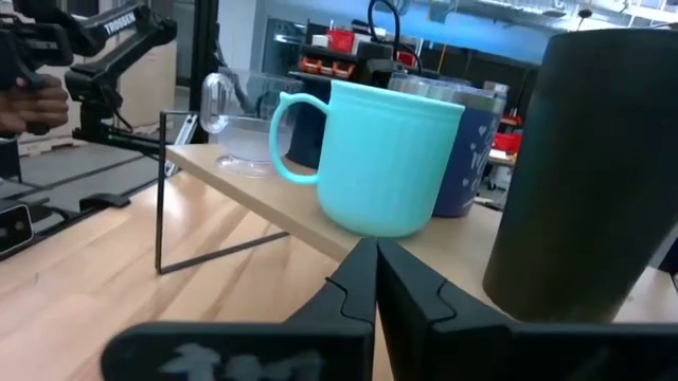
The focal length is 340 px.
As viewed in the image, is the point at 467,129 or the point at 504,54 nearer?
the point at 467,129

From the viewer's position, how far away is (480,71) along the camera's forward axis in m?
4.76

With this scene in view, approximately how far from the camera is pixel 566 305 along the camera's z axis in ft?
0.52

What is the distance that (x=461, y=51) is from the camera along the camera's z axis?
477.4 centimetres

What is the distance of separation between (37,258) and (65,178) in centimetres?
293.9

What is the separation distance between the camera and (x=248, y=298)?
0.37 metres

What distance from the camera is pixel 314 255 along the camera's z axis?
18.99 inches

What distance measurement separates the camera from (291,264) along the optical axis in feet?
1.48

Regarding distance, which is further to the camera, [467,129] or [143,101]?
[143,101]

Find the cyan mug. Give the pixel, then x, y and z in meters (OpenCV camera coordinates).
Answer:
(387, 159), at (0.026, -0.020, 0.195)

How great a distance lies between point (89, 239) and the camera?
41.6 cm

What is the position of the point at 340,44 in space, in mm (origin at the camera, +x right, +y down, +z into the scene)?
(0, -1052, 2408)

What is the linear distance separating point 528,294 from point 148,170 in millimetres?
3507

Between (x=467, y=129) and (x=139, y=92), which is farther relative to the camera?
(x=139, y=92)

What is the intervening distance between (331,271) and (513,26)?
5300 mm

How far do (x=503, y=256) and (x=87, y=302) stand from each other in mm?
361

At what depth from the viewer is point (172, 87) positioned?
4.30 meters

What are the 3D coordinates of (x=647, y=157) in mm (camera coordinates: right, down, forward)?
(116, -14, 128)
